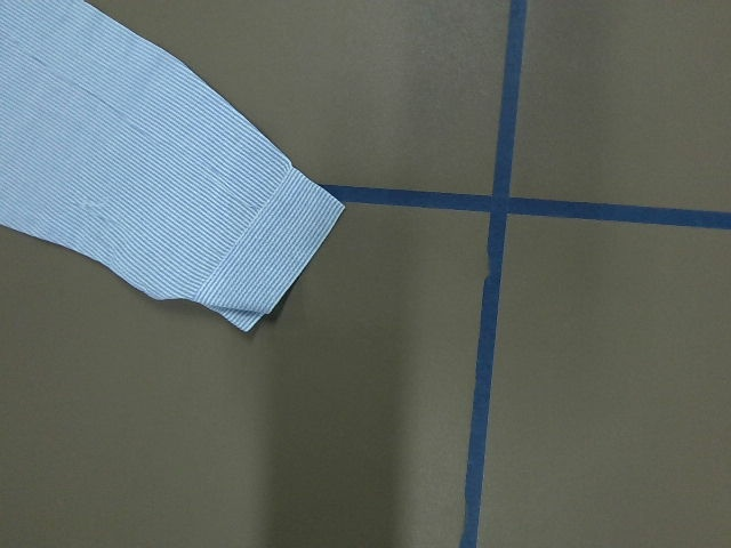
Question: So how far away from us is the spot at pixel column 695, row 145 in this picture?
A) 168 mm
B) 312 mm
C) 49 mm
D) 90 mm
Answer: B)

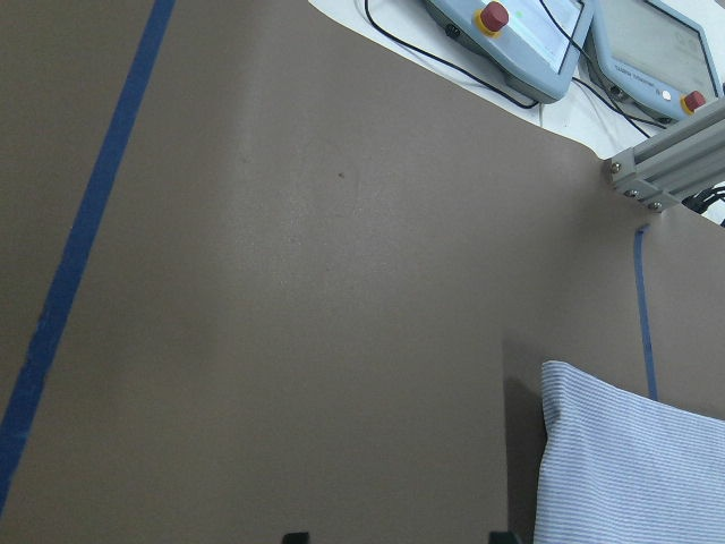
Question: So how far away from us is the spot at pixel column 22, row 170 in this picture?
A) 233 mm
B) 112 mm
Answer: A)

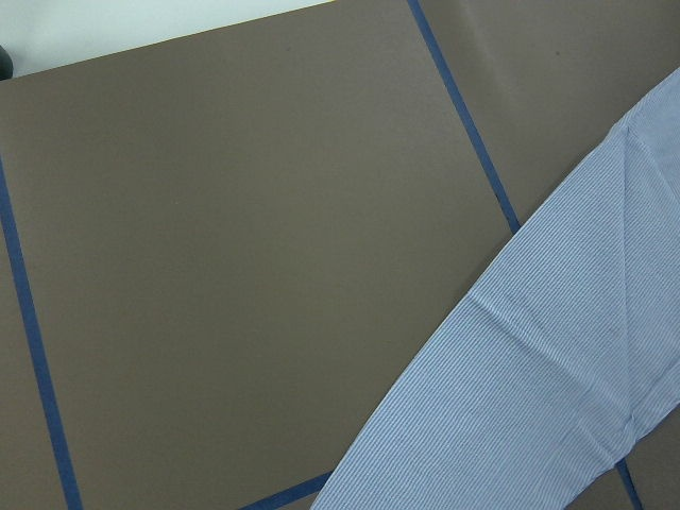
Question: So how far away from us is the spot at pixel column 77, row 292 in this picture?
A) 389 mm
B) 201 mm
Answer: A)

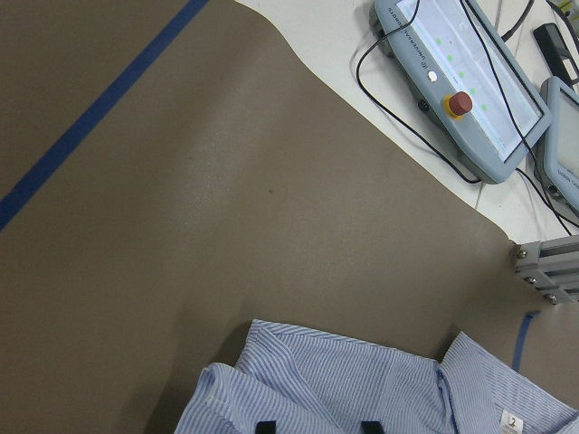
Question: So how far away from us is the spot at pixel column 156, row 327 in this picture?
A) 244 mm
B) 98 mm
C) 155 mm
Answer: A)

